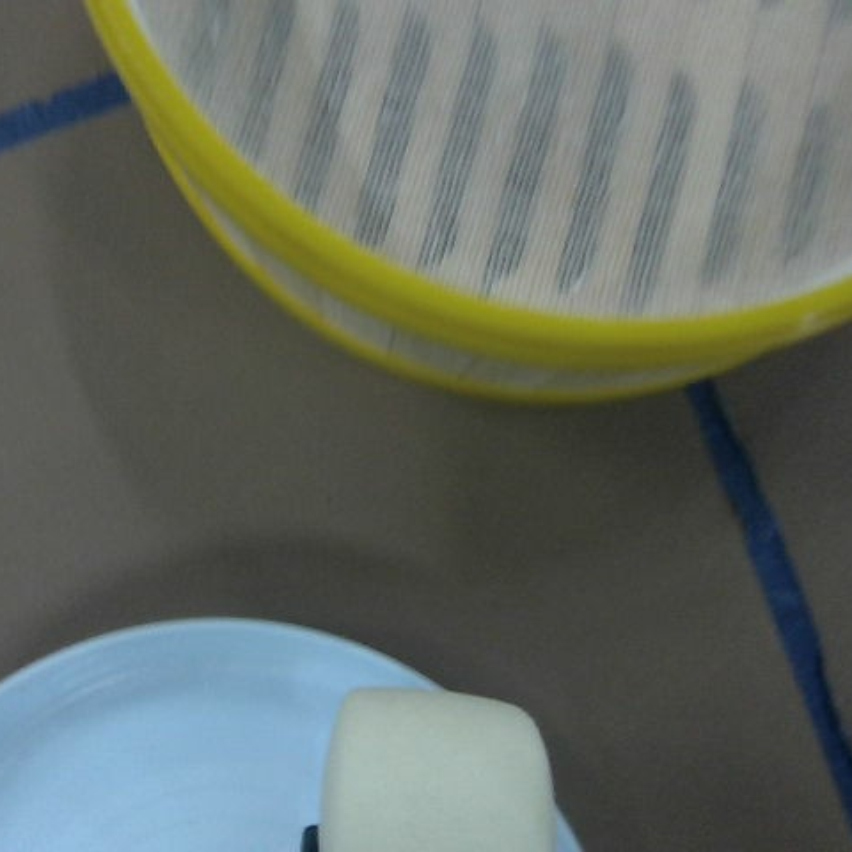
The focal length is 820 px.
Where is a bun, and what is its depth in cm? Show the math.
Location: (441, 771)
Endpoints: (325, 770), (549, 770)
Span in the image = 549 - 325 = 224 px
Physical span: about 3.1 cm
Depth = focal length * physical span / span in the image = 820 * 3.1 / 224 = 11.3 cm
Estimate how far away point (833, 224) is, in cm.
19.3
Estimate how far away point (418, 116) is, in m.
0.20
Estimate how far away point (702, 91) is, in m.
0.20
